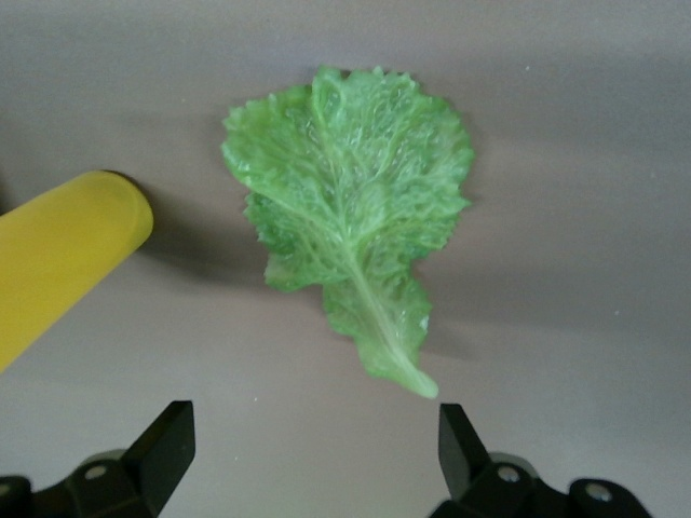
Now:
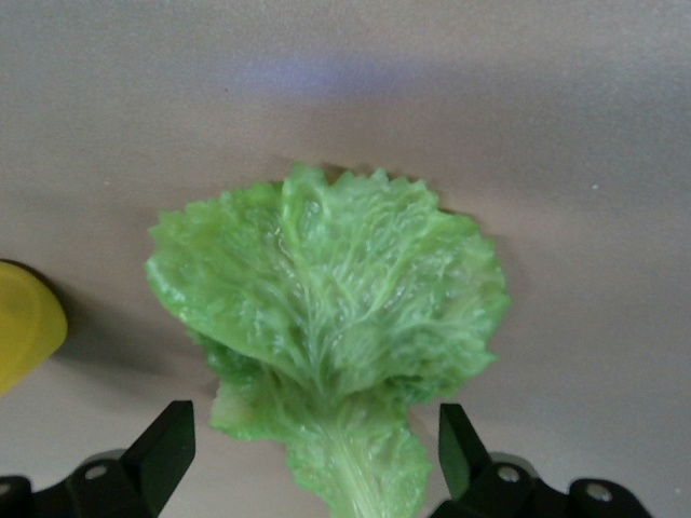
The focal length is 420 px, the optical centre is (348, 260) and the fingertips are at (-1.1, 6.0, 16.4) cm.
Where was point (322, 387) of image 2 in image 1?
[347, 233]
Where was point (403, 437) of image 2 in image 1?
[408, 283]
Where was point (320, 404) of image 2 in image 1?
[346, 248]
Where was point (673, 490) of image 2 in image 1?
[613, 312]
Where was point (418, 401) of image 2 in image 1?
[418, 256]
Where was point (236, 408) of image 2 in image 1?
[283, 271]
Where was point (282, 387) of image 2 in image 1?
[317, 247]
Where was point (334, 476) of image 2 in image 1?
[359, 311]
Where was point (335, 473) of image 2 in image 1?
[359, 308]
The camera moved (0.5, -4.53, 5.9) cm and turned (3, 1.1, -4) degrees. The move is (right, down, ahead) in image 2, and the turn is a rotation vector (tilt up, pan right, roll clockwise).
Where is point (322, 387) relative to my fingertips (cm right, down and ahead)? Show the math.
In image 1: (347, 233)
Lens distortion: small
With the camera's turn undone = (347, 233) rotated by (-3, -1.1, 4) degrees = (340, 255)
Shift in y = 255 - 387 = -132 px
Pixels from centre = 255 - 260 = -5 px
Depth = (focal length * move down - pixels from centre * move ahead) / shift = (420 * (-4.53) - (-5) * 5.9) / (-132) = (-1902.6 - (-29.5)) / (-132) = -1873.1 / (-132) = 14.2 cm
Right of the camera = (x - centre x) * depth / focal length = (322 - 348) * 14.2 / 420 = -0.9 cm
Down from the camera = (y - centre y) * depth / focal length = (387 - 260) * 14.2 / 420 = 4.3 cm
From the fingertips = (right, down, depth) - fingertips = (-0.9, 4.3, 14.2) - (-1.1, 6.0, 16.4) = (0.2, -1.7, -2.2) cm
Would closing now pinch that exact spot? no
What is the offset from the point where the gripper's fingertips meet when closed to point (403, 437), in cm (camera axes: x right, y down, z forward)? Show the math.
In image 1: (408, 283)
Lens distortion: small
With the camera's turn undone = (408, 283) rotated by (-3, -1.1, 4) degrees = (398, 309)
Shift in y = 309 - 437 = -128 px
Pixels from centre = 309 - 260 = 49 px
Depth = (focal length * move down - pixels from centre * move ahead) / shift = (420 * (-4.53) - 49 * 5.9) / (-128) = (-1902.6 - 289.1) / (-128) = -2191.7 / (-128) = 17.1 cm
Right of the camera = (x - centre x) * depth / focal length = (403 - 348) * 17.1 / 420 = 2.2 cm
Down from the camera = (y - centre y) * depth / focal length = (437 - 260) * 17.1 / 420 = 7.2 cm
From the fingertips = (right, down, depth) - fingertips = (2.2, 7.2, 17.1) - (-1.1, 6.0, 16.4) = (3.3, 1.2, 0.7) cm
Would closing now pinch that exact spot? maybe
